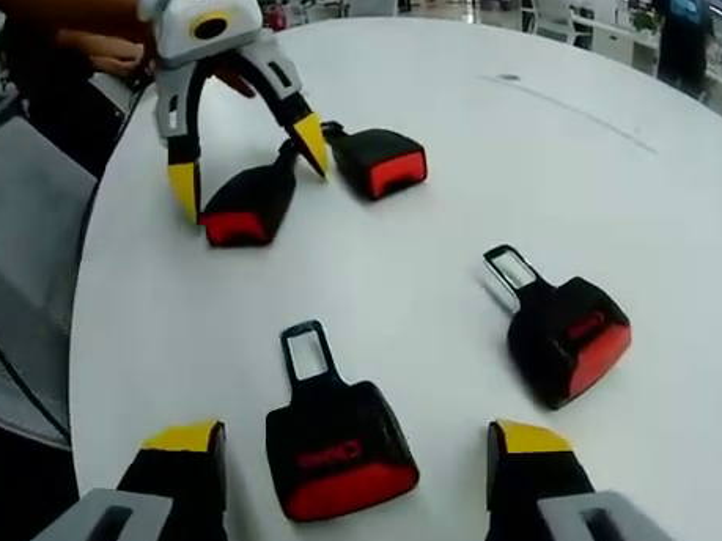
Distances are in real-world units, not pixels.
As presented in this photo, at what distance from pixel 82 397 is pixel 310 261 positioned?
0.616 ft

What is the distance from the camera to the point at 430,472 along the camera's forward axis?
0.118 meters

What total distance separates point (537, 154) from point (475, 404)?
247mm

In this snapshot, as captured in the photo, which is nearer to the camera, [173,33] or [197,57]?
[173,33]

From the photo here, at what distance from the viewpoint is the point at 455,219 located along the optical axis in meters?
0.221

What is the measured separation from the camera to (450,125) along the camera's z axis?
0.326m

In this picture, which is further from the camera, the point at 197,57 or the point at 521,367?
the point at 197,57

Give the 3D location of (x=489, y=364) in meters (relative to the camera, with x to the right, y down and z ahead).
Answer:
(0.063, 0.045, 0.148)

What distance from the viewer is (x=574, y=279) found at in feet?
0.460

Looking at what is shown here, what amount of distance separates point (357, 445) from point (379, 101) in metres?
0.406

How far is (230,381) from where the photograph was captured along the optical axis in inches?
6.20

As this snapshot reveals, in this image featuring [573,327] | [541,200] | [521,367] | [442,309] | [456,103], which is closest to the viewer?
[573,327]

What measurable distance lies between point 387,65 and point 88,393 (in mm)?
641

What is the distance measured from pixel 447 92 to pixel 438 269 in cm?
33.6

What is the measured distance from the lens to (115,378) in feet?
0.533

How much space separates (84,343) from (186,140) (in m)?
0.175

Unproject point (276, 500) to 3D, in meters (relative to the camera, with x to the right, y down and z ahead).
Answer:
(-0.035, 0.099, 0.115)

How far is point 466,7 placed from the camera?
3614mm

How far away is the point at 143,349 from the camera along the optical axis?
17.6 cm

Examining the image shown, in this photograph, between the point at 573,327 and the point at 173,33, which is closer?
the point at 573,327

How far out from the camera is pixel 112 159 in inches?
18.49

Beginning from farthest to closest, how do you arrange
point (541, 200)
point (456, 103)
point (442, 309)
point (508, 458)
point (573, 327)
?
1. point (456, 103)
2. point (541, 200)
3. point (442, 309)
4. point (573, 327)
5. point (508, 458)

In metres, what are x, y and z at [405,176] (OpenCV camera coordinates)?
(0.032, -0.068, 0.233)
